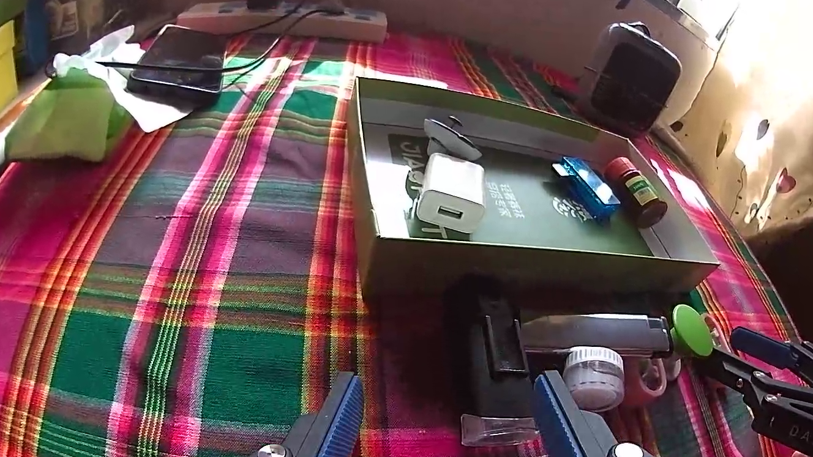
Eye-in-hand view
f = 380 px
Where would you grab the white power strip, its right or left side, to pull it out toward the nearest side edge of the image?
Answer: Left
The smartphone sits toward which compass direction, west or east, if this photo was taken with the camera level and looking south?
Answer: East
If a background remover erased everything farther away than the nearer of the white power strip and the white USB charger block near (452, 196), would the white power strip be erased?
Answer: Yes
To make 'the white power strip is ___ the camera than the white USB charger block near (452, 196)' true, which would you put in the blank, farther from or closer to?
Answer: Farther from
If someone who confuses left with right were asked to point at the object on the left here, which would they point at, the white USB charger block near (452, 196) or the smartphone?
Answer: The white USB charger block
If you numbered the white USB charger block near (452, 196) and the white power strip from right to left, which would get number 1: the white power strip or the white USB charger block near (452, 196)?
Answer: The white USB charger block
